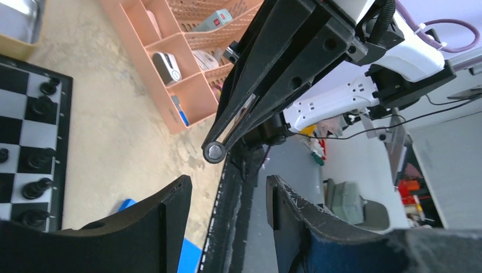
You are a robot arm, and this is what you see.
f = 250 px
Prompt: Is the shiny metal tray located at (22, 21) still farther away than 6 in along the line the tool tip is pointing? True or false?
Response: True.

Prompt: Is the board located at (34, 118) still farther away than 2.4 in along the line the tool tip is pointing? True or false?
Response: True.

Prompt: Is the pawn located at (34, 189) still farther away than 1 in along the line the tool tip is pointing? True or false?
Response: True.

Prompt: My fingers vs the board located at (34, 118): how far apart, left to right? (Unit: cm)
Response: Just about 24.3 cm left.

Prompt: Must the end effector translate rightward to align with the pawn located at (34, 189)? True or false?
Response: False.

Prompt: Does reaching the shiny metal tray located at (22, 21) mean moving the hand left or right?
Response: Left, I think.

